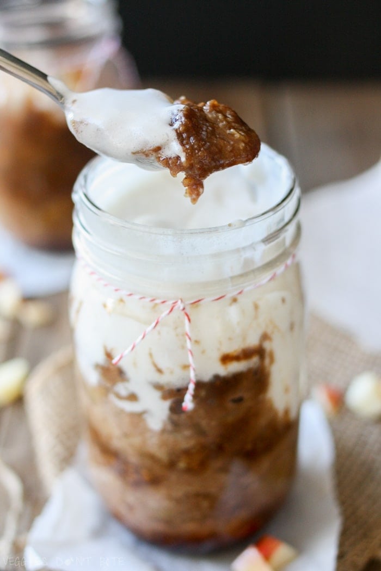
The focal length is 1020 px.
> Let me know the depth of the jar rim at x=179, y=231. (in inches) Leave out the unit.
12.5
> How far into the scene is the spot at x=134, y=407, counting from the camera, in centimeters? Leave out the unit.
34.0
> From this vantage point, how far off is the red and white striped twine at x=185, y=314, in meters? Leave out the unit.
0.322
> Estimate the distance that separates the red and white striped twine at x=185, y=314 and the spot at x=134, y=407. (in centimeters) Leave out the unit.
4.0
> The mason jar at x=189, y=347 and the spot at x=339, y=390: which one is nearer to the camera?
mason jar at x=189, y=347
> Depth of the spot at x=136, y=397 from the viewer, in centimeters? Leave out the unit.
33.8
